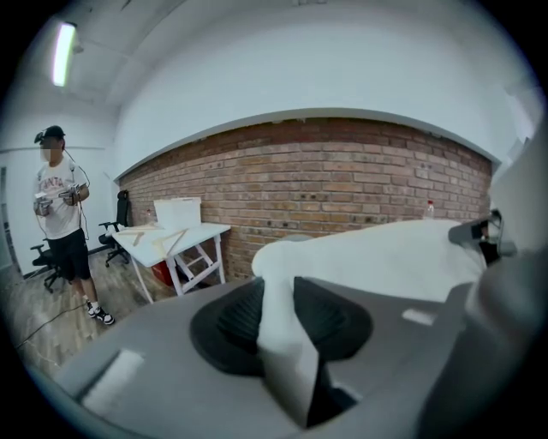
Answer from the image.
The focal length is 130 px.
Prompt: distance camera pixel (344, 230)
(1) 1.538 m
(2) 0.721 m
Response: (2)

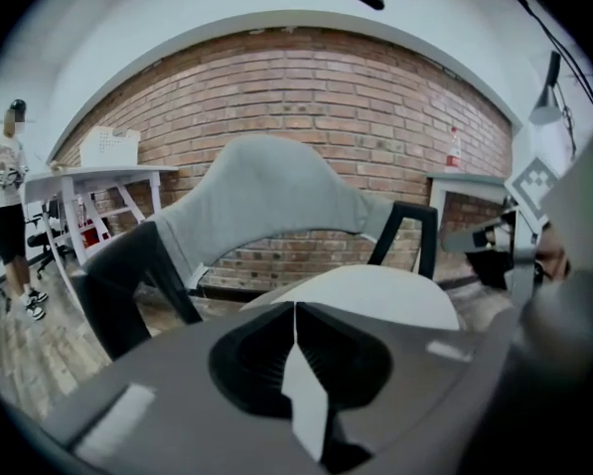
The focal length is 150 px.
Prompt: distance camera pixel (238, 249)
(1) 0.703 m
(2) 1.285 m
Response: (1)

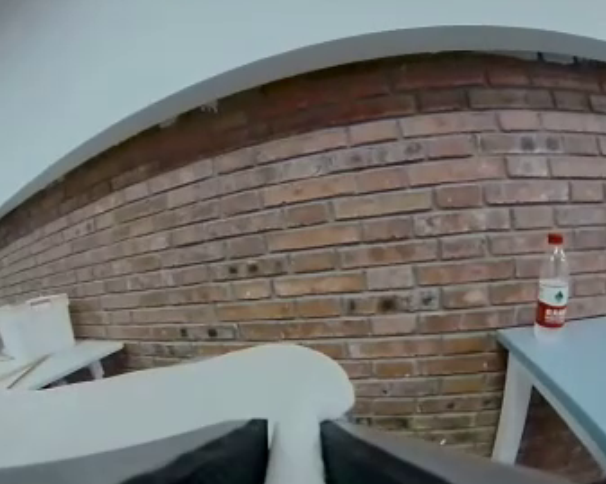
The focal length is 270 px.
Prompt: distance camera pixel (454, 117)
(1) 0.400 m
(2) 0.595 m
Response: (2)

